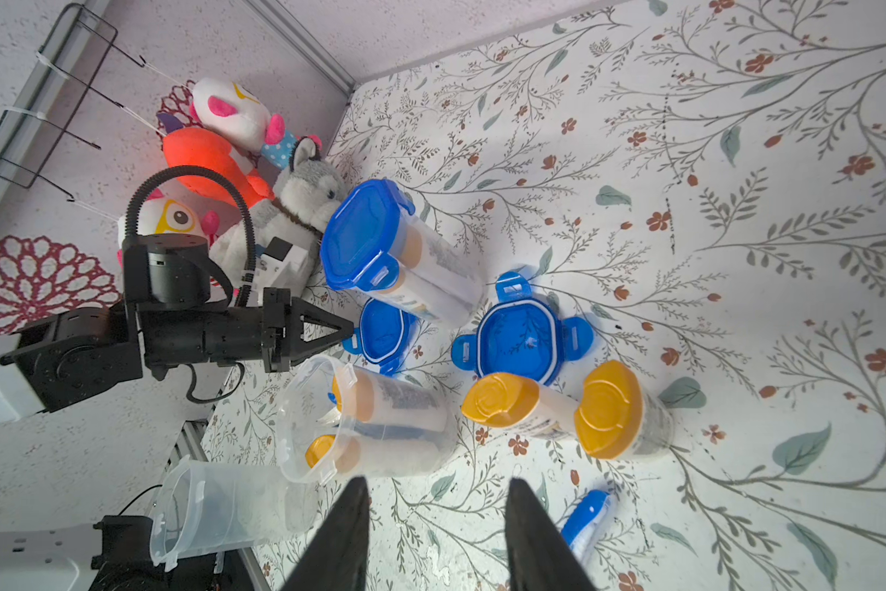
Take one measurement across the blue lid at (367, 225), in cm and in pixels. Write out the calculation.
Actual size ≈ 8.3 cm
Opposite edges: (352, 287), (380, 179)
Size in the image = √((380 − 352)² + (287 − 179)²) = 112 px
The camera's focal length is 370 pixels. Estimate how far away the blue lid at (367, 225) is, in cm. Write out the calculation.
Depth = focal length × actual size ÷ size in the image = 370 × 8.3 ÷ 112 = 27.4 cm
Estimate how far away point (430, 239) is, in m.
0.31
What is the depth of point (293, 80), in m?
0.75
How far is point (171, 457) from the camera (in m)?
0.73
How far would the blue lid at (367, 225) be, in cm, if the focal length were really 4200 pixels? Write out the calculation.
Depth = focal length × actual size ÷ size in the image = 4200 × 8.3 ÷ 112 = 311.2 cm
